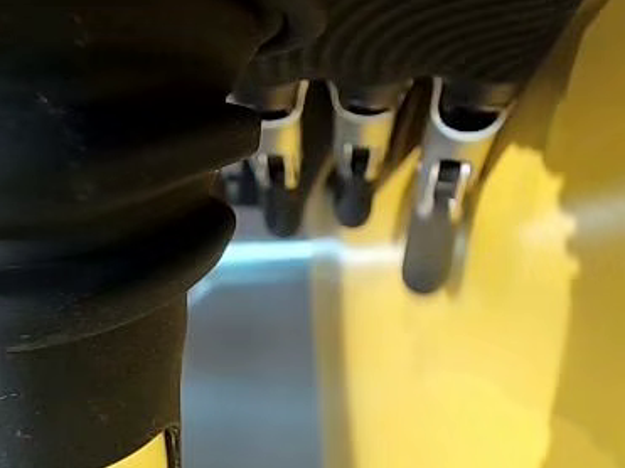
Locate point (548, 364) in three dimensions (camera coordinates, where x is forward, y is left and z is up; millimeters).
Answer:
(106, -49, -27)

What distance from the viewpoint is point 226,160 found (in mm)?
61

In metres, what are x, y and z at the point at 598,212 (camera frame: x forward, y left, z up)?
(0.096, -0.052, 0.004)

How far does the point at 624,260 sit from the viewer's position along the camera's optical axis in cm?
8.8

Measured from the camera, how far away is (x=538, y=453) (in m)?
0.107

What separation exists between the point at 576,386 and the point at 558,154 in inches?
1.99

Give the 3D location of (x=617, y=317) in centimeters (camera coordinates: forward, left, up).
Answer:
(8.7, -5.1, -1.4)

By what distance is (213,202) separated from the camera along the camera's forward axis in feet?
0.232

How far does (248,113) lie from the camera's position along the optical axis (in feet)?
0.205

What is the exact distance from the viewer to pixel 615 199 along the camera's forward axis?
9.2 centimetres

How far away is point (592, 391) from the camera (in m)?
0.091

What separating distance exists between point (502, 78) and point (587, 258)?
0.038 meters

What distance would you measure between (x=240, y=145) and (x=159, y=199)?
0.037ft

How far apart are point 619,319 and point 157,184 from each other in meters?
0.078

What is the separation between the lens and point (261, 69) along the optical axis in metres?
0.093

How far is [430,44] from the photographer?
8.9 centimetres
